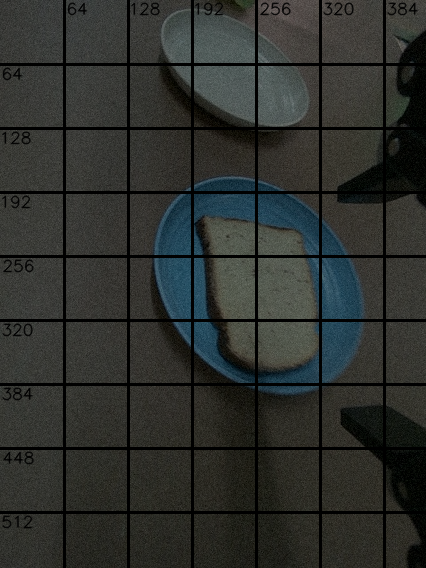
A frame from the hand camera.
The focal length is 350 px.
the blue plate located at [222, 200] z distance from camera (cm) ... 32.2
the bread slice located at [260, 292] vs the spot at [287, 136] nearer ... bread slice located at [260, 292]
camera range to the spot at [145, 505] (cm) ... 20.5
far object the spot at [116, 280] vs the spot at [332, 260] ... spot at [332, 260]
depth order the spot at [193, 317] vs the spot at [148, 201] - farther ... spot at [148, 201]
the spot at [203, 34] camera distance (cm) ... 44.1
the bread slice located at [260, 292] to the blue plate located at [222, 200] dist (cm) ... 9.8
